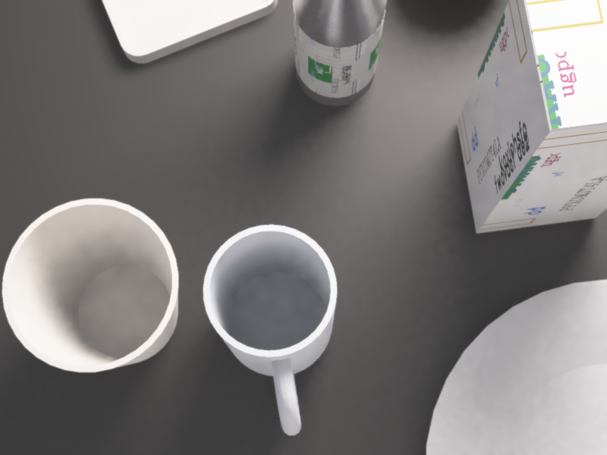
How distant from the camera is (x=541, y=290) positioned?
597mm

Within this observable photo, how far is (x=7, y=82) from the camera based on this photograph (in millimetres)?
631

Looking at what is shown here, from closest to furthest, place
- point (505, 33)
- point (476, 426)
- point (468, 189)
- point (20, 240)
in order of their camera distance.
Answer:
point (505, 33) → point (20, 240) → point (476, 426) → point (468, 189)

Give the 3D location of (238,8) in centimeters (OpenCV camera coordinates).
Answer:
(-4.2, -14.2, 63.8)

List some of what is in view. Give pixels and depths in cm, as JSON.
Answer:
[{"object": "mug", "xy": [273, 305], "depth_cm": 59.2}]

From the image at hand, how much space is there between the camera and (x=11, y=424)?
581 millimetres

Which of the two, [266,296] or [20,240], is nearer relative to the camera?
[20,240]

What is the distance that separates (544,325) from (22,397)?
1.020ft

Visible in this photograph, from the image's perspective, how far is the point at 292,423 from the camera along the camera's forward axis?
1.629 ft

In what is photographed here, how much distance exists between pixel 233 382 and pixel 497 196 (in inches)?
7.49

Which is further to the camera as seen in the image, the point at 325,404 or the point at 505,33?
the point at 325,404

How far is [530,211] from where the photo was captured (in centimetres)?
56.5

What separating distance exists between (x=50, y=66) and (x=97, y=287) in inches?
5.89

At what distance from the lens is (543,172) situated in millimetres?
482

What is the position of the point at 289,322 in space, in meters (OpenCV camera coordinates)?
(-0.008, 0.057, 0.589)

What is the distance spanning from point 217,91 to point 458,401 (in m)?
0.244

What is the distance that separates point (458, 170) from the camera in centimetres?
61.5

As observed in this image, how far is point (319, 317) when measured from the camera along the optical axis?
0.590 metres
